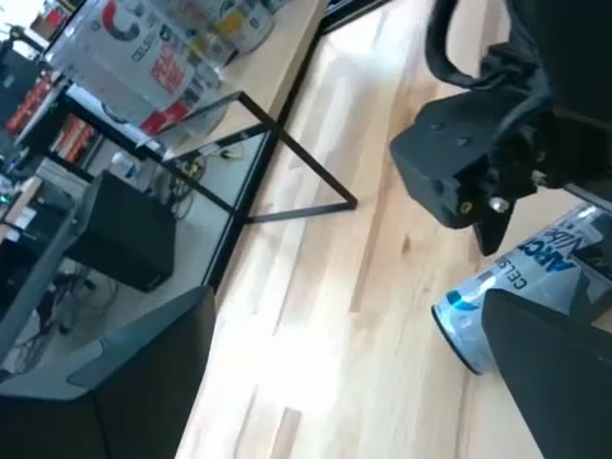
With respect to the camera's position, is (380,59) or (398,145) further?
(380,59)

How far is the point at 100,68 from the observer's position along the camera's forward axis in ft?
1.351

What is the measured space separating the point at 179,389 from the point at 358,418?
278mm

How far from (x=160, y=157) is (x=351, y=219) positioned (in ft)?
0.787

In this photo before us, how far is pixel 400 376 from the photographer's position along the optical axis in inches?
12.69

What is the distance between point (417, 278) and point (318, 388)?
0.132 metres

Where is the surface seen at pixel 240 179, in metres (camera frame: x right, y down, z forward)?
(-0.098, -0.075, 0.623)

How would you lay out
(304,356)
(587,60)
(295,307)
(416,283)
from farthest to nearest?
1. (295,307)
2. (304,356)
3. (416,283)
4. (587,60)

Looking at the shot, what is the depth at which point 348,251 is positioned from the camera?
43.2 cm

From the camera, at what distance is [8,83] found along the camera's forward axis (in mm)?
2802

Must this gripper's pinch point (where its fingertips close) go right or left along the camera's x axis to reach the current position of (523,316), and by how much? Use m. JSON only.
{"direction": "right", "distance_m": 0.035}

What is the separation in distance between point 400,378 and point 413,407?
0.080 ft

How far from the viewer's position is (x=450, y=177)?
0.175 m

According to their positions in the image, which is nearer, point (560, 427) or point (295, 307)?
point (560, 427)

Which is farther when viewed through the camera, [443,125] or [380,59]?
[380,59]

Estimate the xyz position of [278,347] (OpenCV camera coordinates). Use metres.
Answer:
(-0.028, 0.121, 0.422)

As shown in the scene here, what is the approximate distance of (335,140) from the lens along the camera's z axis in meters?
0.555

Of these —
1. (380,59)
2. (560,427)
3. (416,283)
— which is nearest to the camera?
(560,427)

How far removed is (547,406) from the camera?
3.18 inches

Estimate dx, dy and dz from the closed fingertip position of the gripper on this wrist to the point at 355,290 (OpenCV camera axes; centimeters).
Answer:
(3.6, 3.9, 29.0)

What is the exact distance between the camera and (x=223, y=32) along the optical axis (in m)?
0.476

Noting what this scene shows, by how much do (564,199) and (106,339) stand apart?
1.114 ft

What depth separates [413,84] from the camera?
0.515 metres

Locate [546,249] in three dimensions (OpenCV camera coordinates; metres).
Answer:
(0.143, 0.012, 0.242)

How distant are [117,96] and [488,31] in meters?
0.423

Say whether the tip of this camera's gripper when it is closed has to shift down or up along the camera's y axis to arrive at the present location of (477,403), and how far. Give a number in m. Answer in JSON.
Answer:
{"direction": "down", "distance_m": 0.099}

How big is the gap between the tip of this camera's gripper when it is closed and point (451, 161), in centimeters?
10.2
